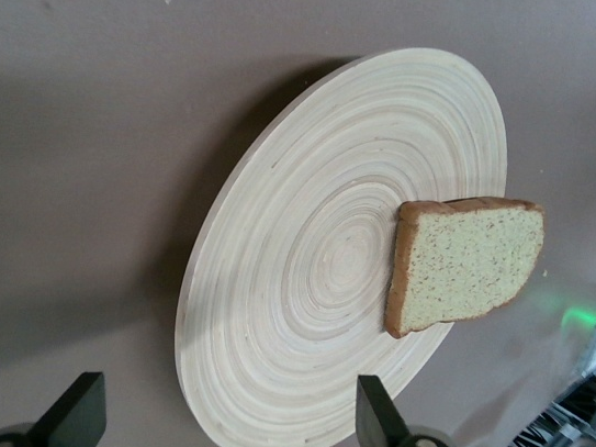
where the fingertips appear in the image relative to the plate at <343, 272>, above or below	Below
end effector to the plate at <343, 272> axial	152 millimetres
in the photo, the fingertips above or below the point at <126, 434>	Above
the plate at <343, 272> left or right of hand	Right
